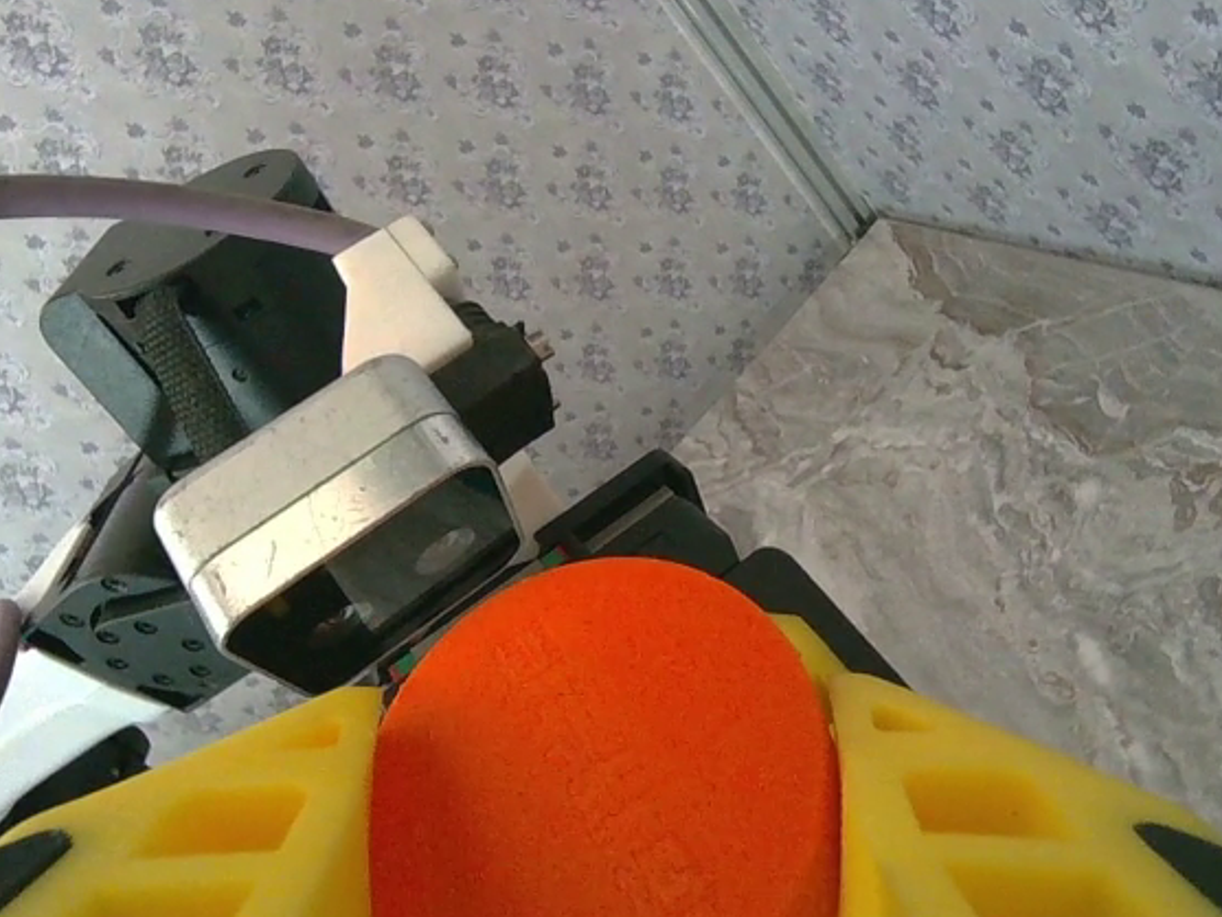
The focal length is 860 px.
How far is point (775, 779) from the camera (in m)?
0.07
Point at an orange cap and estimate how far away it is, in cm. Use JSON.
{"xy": [606, 757], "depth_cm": 7.7}
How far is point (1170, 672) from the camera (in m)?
0.45
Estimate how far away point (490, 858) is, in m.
0.07
